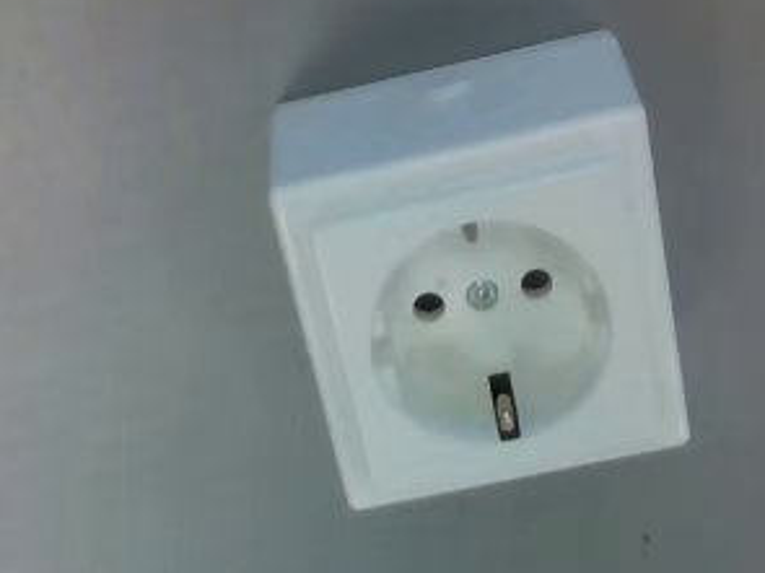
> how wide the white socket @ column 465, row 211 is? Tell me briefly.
The white socket @ column 465, row 211 is approximately 2.3 in in width.
